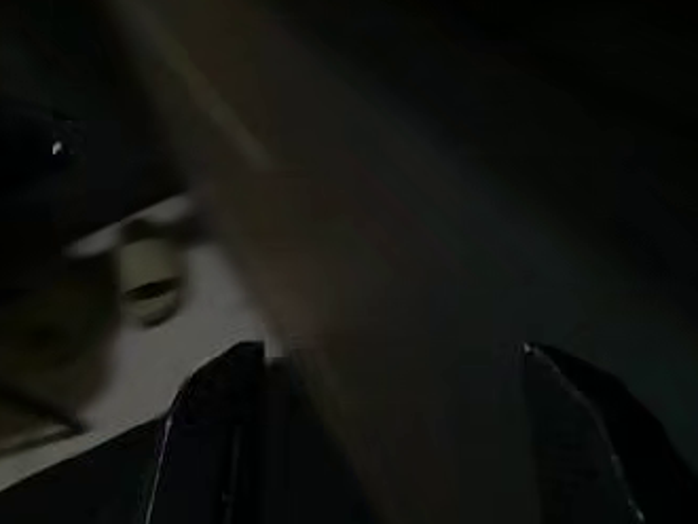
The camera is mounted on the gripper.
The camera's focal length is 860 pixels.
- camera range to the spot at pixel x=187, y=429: 8.5 cm.
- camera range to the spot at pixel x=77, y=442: 107.2 cm.
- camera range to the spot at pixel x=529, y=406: 10.4 cm.
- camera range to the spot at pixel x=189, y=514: 7.5 cm.
